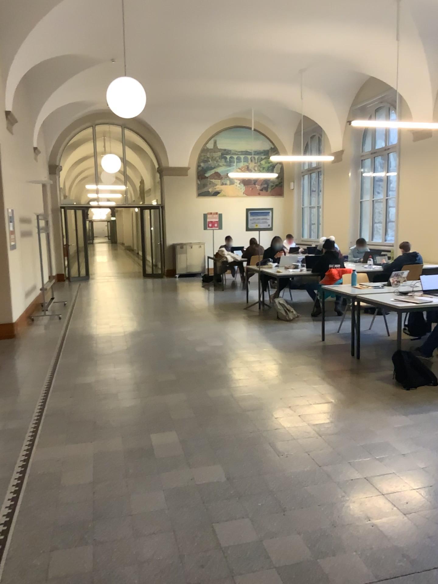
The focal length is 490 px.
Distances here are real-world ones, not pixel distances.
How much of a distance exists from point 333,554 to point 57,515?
144 centimetres

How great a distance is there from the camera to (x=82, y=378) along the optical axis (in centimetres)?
482

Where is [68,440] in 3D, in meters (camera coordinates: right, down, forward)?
(-1.08, 1.11, 3.51)

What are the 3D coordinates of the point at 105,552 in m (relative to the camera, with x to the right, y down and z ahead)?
(-0.54, 1.26, 2.31)

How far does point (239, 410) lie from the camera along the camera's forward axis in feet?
13.2

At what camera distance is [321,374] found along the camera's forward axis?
4.89 meters

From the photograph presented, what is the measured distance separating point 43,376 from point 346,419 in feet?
9.70

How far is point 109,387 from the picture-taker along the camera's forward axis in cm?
458

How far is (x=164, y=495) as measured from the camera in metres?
2.78

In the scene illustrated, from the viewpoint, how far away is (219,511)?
8.56ft

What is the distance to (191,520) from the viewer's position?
8.32 ft

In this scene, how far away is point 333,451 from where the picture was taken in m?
3.27

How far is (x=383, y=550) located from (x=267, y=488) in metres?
0.73

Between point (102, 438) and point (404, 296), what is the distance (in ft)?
10.3

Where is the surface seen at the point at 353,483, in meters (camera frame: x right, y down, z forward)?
(0.80, 1.16, 2.86)

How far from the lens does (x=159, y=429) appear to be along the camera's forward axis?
3.68 meters
